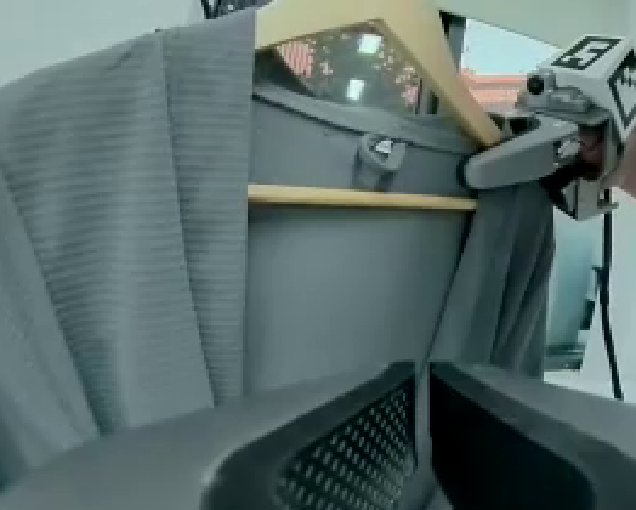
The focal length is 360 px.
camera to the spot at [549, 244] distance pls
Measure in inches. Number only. 11.3
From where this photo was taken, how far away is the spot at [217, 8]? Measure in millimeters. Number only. 661
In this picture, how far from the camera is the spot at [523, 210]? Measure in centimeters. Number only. 27.1
